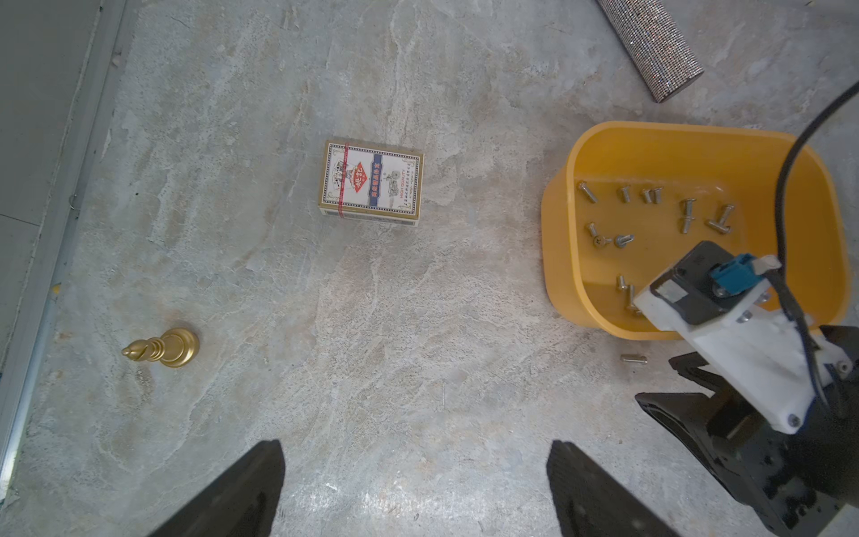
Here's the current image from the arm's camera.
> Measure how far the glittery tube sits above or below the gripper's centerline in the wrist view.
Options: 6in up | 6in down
6in up
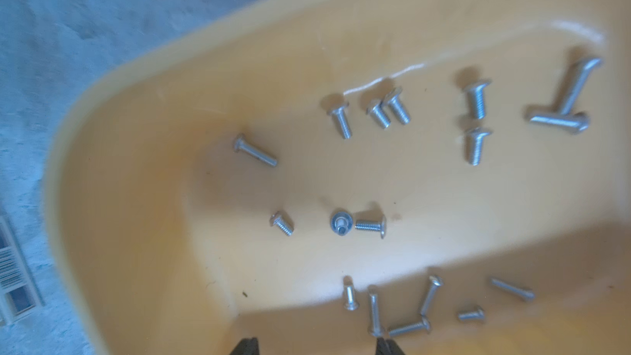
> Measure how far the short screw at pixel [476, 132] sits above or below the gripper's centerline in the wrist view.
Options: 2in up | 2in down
2in up
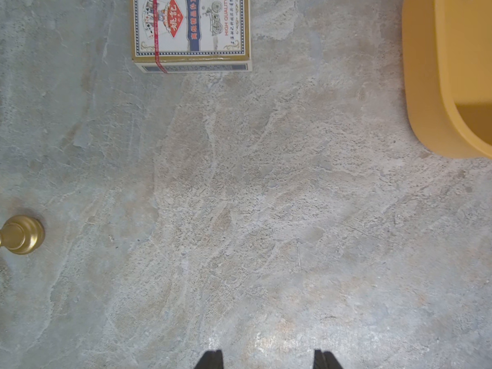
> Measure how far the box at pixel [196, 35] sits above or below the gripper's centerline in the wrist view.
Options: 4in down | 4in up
4in up
